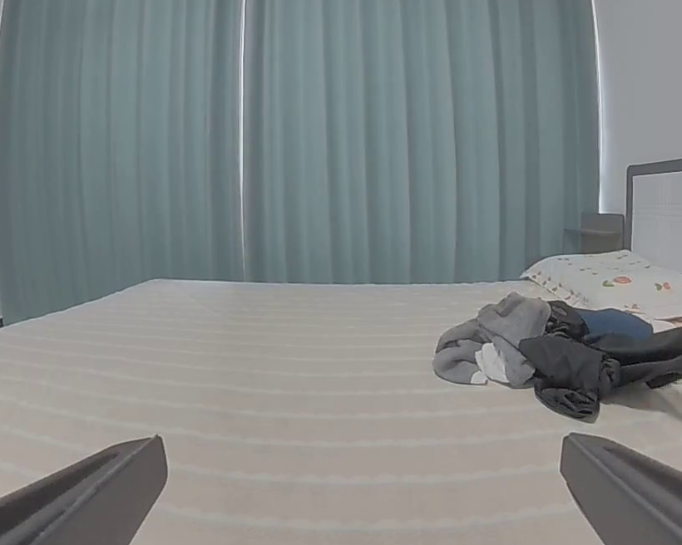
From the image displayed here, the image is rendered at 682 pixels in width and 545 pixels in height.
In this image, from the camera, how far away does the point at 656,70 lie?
4.077 ft

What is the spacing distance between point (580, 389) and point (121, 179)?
216.0 cm

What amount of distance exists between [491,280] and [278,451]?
5.253 ft

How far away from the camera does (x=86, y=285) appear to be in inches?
84.90

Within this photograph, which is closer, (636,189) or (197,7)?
(636,189)

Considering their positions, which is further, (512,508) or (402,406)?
(402,406)

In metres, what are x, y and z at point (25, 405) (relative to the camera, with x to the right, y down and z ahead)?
(-0.508, 0.223, 0.597)

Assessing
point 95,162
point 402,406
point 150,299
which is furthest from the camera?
point 95,162

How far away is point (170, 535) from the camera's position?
0.372 meters

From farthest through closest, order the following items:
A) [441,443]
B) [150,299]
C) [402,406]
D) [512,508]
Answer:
1. [150,299]
2. [402,406]
3. [441,443]
4. [512,508]

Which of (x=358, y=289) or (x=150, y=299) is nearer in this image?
(x=150, y=299)

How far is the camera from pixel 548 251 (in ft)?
6.210

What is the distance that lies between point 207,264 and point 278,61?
3.373 feet

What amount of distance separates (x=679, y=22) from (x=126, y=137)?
242.8 cm

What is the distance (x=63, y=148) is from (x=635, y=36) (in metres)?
2.790

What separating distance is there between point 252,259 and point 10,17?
7.091 ft

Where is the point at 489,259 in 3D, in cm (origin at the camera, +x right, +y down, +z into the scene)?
(68.2, -5.4, 191.7)

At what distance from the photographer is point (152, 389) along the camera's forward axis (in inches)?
27.89

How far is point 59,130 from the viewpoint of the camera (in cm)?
203.2

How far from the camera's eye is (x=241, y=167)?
1.963m

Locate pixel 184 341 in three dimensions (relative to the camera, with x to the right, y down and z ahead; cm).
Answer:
(-36.1, 16.1, 96.6)

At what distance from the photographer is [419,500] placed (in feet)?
1.421

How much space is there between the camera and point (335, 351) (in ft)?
2.963
